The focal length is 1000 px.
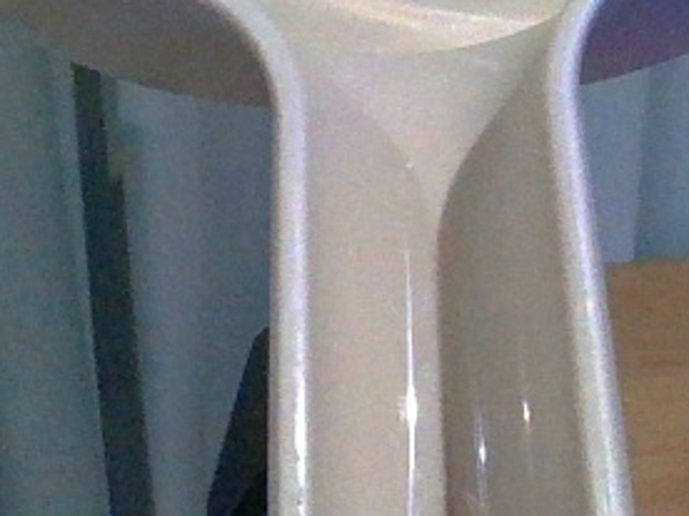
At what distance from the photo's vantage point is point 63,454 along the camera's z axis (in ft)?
2.783

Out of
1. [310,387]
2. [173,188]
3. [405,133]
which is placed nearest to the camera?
[310,387]

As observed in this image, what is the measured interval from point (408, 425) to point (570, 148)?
3.0 centimetres

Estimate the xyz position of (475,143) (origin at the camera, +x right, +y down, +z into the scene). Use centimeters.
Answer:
(1.3, -1.2, 10.3)

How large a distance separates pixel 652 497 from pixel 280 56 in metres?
0.544

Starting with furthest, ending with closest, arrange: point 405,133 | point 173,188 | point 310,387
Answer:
point 173,188 > point 405,133 > point 310,387

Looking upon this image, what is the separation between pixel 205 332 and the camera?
82.7 centimetres

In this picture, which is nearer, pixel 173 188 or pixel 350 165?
pixel 350 165

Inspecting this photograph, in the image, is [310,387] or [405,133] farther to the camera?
[405,133]

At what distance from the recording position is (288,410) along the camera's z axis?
77 millimetres

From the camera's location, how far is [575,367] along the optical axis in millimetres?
76

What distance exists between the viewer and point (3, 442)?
833 mm

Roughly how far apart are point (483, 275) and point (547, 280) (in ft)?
0.039

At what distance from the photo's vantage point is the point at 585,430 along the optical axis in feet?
0.242

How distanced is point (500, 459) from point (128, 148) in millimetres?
697

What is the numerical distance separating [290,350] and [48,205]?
0.728 metres

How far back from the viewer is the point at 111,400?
85.3 cm

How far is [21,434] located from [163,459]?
0.121 meters

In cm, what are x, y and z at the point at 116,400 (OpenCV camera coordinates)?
(-19.7, 12.3, 85.4)

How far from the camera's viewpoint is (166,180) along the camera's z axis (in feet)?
2.508

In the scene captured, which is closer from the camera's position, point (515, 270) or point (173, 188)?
point (515, 270)

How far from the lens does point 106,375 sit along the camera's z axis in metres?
0.845

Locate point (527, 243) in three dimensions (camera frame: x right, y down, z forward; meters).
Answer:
(0.016, -0.001, 0.086)
